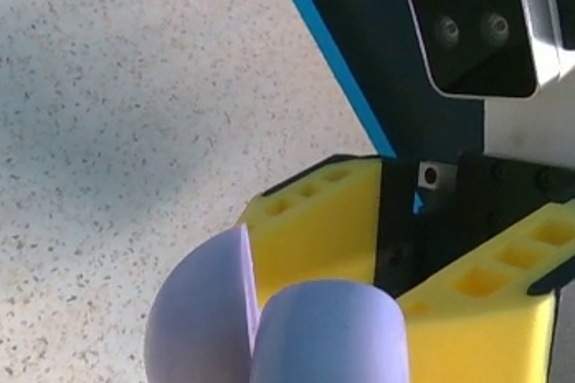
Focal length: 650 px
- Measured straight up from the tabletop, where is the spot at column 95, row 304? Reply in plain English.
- It's 0 mm up.
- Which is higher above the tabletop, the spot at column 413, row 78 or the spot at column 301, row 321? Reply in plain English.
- The spot at column 301, row 321 is higher.
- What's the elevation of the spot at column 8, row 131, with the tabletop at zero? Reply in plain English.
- It's 0 mm up.
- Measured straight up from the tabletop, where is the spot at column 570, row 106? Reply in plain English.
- Its height is 205 mm.
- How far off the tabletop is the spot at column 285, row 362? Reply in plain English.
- Its height is 178 mm.
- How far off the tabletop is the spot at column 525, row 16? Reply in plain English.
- Its height is 206 mm.
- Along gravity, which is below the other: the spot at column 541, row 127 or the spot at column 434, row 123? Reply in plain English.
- The spot at column 434, row 123 is lower.
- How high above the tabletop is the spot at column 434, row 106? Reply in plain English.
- Its height is 53 mm.
